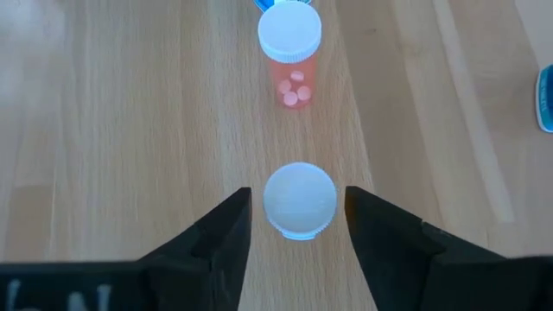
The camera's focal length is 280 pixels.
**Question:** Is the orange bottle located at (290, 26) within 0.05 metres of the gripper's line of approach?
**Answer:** No.

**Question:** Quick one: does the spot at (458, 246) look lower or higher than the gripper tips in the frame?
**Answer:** In the frame, the spot at (458, 246) appears lower than the gripper tips.

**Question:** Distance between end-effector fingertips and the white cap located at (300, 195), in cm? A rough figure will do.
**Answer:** About 1 centimetre.

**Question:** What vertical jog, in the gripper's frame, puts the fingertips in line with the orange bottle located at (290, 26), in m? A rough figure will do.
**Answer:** Move the gripper 0.06 metres up.

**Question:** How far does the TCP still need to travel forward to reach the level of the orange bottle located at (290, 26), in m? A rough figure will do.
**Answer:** About 0.03 metres.

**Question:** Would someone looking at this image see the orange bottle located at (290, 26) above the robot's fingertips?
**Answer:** Yes.

